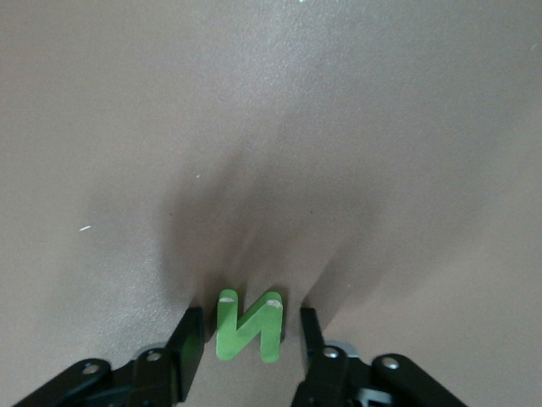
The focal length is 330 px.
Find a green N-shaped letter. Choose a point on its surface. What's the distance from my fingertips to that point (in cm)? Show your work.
Where the fingertips would meet: pixel (251, 324), depth ≈ 16.4 cm
Green N-shaped letter: pixel (246, 326), depth ≈ 15.0 cm
Forward = object depth − fingertip depth = 15.0 − 16.4 = -1.4 cm
Right of the fingertips ≈ -0.1 cm
Down from the fingertips ≈ -0.4 cm
Distance = √(forward² + right² + down²) = √((-1.4)² + (-0.1)² + (-0.4)²) = 1.5 cm
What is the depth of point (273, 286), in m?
0.153
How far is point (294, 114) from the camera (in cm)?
13.8
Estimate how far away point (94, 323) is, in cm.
15.4
